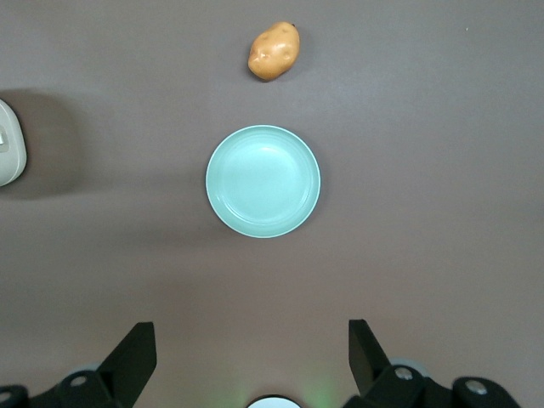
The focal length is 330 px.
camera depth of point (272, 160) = 0.56m
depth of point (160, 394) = 0.68m
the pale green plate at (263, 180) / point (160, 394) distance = 0.51m
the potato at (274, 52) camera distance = 0.49m
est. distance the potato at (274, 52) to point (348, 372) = 0.62m
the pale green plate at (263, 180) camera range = 0.57m
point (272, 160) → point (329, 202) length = 0.13m
